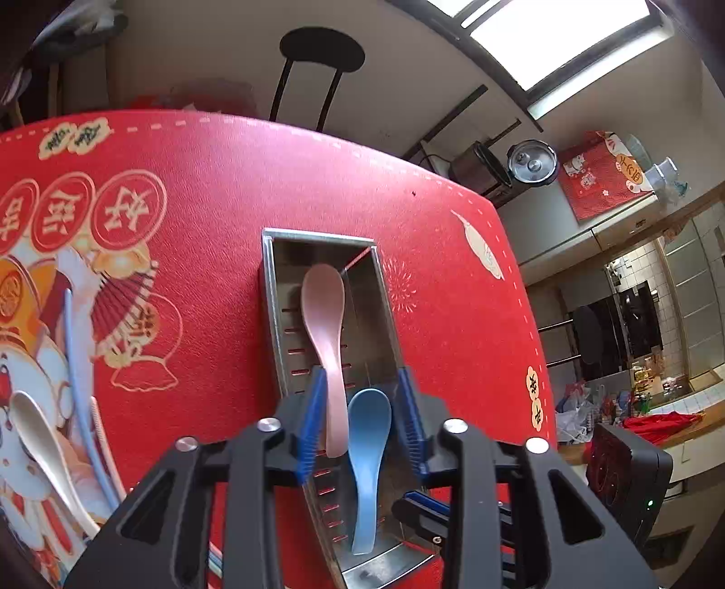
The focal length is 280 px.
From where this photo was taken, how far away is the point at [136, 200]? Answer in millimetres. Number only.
164
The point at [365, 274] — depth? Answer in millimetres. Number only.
231
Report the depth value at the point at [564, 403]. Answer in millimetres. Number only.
1959
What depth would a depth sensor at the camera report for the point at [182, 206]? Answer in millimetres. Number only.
188
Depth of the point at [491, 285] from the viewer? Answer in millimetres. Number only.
404
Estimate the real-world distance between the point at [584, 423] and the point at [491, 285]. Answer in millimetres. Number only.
2304
